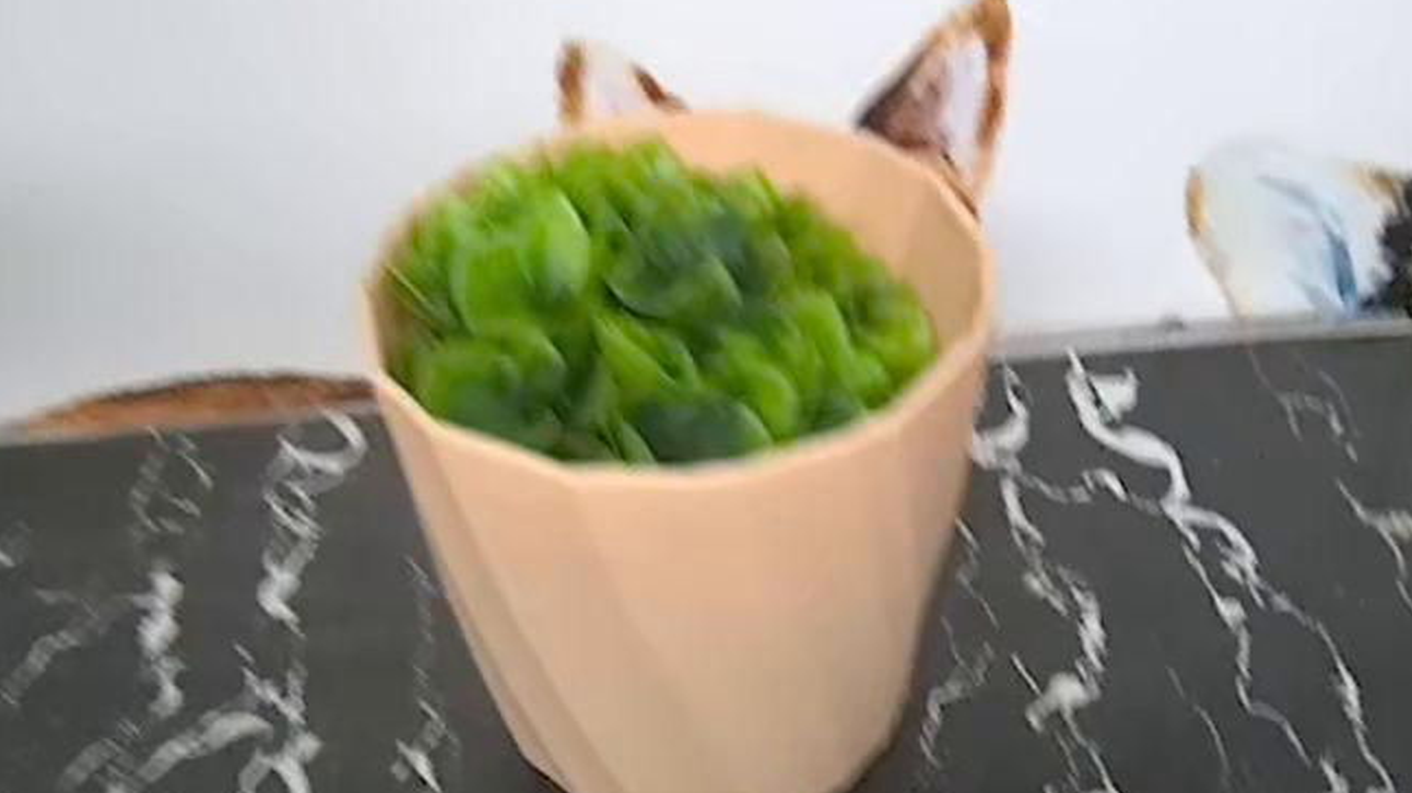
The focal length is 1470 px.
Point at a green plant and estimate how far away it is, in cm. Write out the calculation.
Position in the image: (637, 306)
Edges: (387, 301), (921, 301)
Size in the image = 921 - 387 = 534 px
Actual size ~ 12.1 cm
Distance = focal length * actual size / size in the image = 1470 * 12.1 / 534 = 33.3 cm
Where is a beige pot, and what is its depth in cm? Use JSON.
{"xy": [693, 614], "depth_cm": 29.5}
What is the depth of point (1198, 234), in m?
0.525
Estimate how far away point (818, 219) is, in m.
0.359
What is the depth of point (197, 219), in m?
0.482
